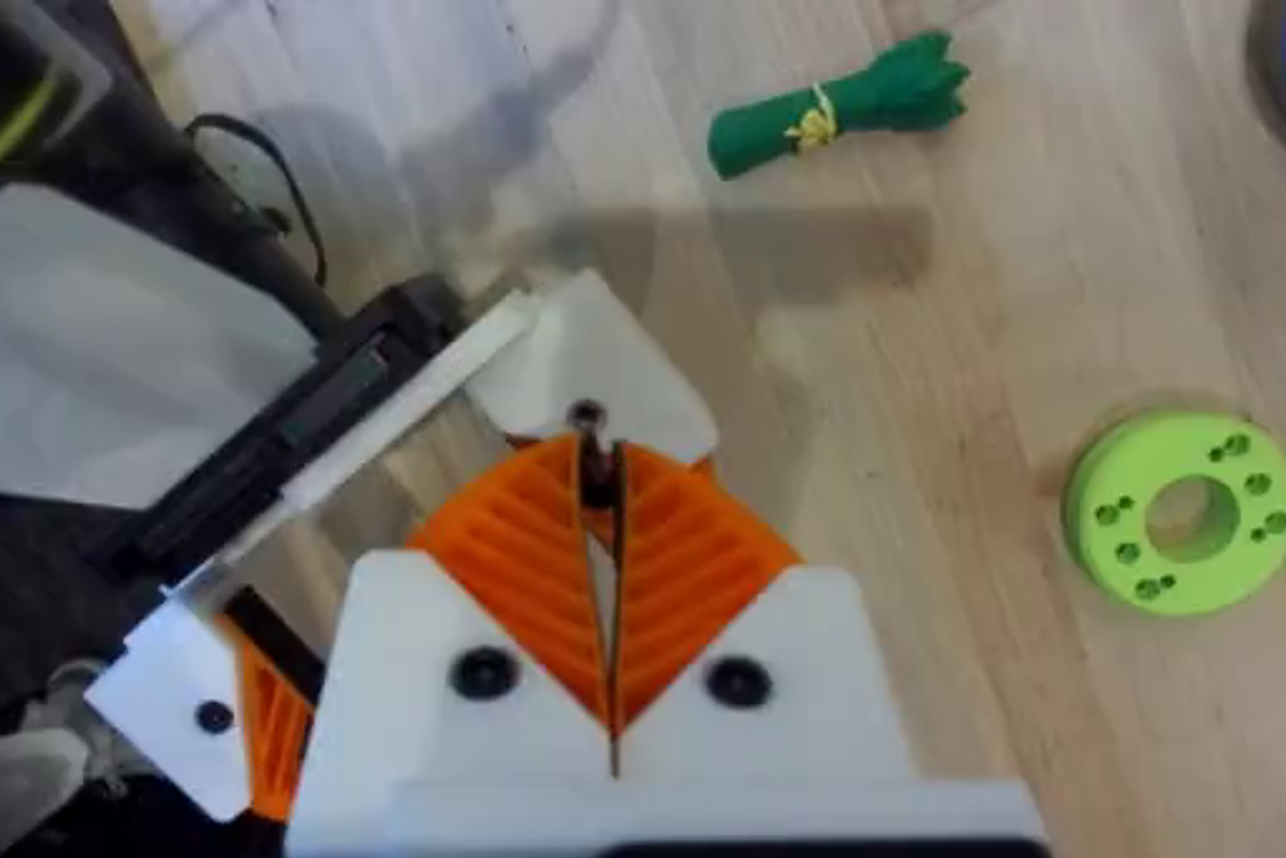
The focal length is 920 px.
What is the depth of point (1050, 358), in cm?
38.9
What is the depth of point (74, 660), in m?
1.369
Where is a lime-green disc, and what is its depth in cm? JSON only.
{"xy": [1181, 577], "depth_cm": 38.6}
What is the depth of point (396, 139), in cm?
38.2
